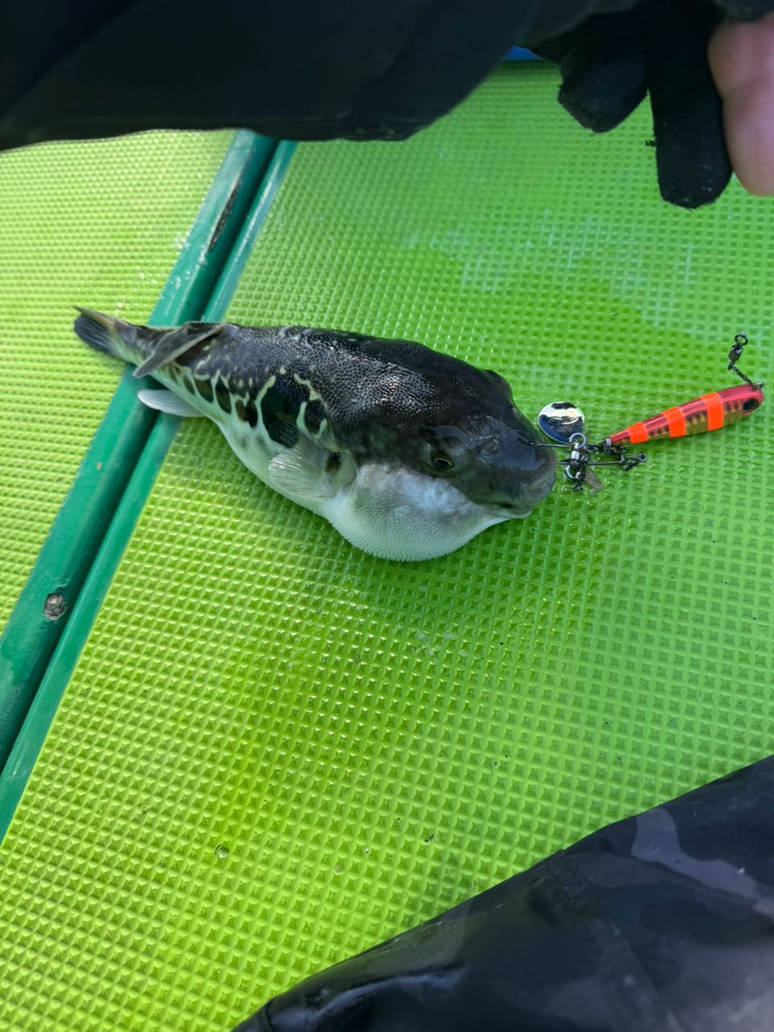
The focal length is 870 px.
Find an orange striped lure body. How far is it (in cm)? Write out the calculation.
Location: (693, 415)
Endpoints: (607, 442), (762, 394)
Apparent span = sqrt((762 - 607)^2 + (442 - 394)^2) = 162 px
Physical span: about 6.6 cm
Distance = focal length * physical span / apparent span = 870 * 6.6 / 162 = 35.4 cm
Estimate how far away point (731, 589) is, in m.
0.335
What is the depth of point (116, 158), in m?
0.510
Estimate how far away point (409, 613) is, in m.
0.353
